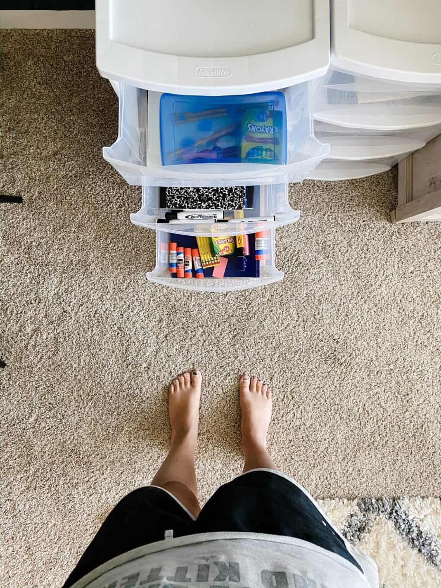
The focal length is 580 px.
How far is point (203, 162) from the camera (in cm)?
106.6
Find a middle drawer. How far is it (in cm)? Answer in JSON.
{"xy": [254, 210], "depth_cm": 123.2}
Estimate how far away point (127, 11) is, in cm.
92.2
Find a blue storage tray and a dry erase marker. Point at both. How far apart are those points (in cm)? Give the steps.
Blue storage tray: at (223, 128), depth ≈ 107.8 cm
Dry erase marker: at (200, 215), depth ≈ 120.8 cm
Gap in the image plane ≈ 15.0 cm
Depth gap = 120.8 − 107.8 = 13.0 cm
Distance = √(gap in the image plane² + depth gap²) = √(15.0² + 13.0²) = 19.8 cm
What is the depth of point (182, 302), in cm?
150.3
